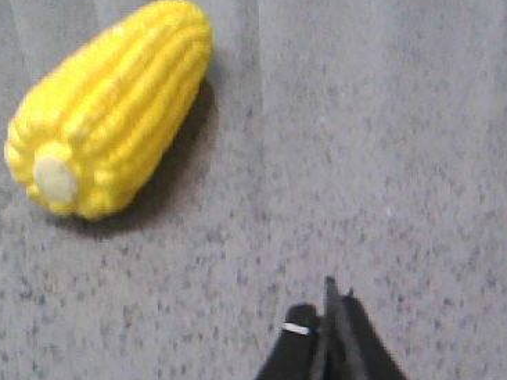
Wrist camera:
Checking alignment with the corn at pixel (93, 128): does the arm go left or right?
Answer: Left
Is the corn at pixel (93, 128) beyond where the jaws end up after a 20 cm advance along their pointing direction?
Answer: No
